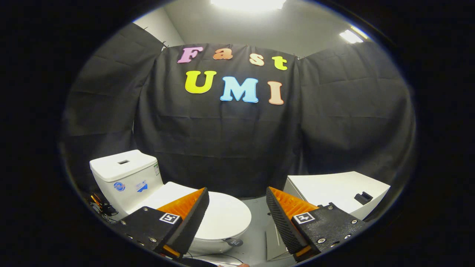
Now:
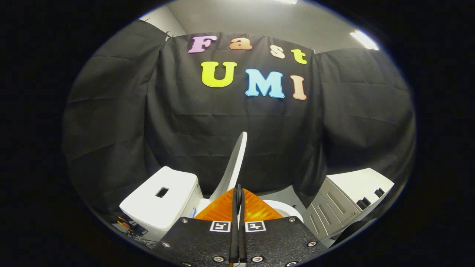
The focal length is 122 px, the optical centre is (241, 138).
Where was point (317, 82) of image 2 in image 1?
[297, 87]
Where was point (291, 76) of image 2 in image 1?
[269, 82]
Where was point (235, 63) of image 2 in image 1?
[215, 72]
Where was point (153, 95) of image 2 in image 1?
[144, 98]
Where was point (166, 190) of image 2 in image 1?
[126, 161]
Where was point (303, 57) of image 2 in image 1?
[284, 63]
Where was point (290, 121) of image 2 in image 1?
[264, 125]
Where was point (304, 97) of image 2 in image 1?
[281, 102]
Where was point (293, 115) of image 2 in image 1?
[268, 120]
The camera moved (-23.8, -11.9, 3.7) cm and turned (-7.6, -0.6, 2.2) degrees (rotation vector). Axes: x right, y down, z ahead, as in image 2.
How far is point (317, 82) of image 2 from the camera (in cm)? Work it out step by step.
Match in image 1: (297, 87)
Lens distortion: too large to triangulate
Depth by eye: about 104.9 cm
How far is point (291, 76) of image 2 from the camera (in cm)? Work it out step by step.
Match in image 1: (269, 82)
Lens distortion: too large to triangulate
Depth by eye: about 103.0 cm
